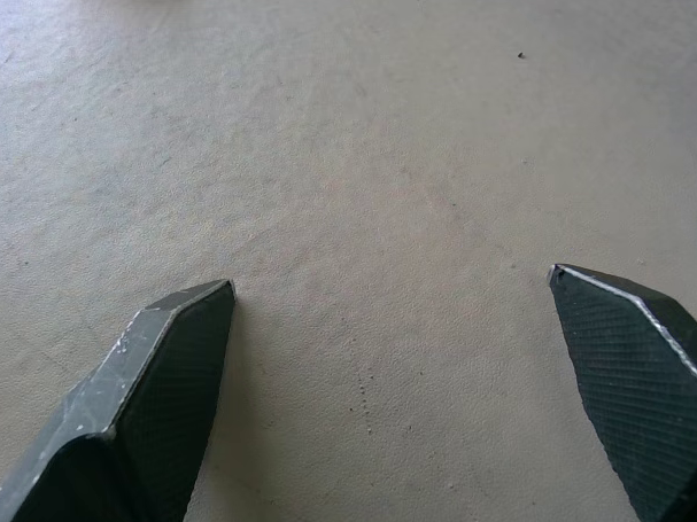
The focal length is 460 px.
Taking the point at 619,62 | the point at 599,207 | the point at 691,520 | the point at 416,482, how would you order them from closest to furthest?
the point at 691,520 < the point at 416,482 < the point at 599,207 < the point at 619,62

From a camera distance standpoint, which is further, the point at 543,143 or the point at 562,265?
the point at 543,143

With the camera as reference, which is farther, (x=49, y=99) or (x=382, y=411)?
(x=49, y=99)

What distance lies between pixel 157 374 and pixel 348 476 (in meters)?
0.04

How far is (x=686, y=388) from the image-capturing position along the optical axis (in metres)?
0.06

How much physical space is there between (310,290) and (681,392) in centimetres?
7.3

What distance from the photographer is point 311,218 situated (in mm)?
120

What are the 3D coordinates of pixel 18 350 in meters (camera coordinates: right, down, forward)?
(-0.069, 0.019, 0.094)

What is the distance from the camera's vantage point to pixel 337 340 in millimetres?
102

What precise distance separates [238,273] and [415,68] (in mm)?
91

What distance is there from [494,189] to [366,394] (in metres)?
0.07

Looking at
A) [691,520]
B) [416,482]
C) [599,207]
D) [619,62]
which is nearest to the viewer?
[691,520]

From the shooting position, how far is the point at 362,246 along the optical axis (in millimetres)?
116

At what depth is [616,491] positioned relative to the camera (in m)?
0.09

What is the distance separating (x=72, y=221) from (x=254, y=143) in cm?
5.1

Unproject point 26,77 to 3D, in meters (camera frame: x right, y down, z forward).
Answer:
(-0.093, -0.053, 0.130)

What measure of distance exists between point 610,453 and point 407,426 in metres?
0.04

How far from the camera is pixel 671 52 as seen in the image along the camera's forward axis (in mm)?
168

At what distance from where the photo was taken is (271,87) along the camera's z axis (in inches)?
5.52

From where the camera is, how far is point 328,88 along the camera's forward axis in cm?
14.2

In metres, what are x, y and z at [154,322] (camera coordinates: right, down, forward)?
(-0.031, 0.010, 0.072)

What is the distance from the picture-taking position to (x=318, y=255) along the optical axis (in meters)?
0.11
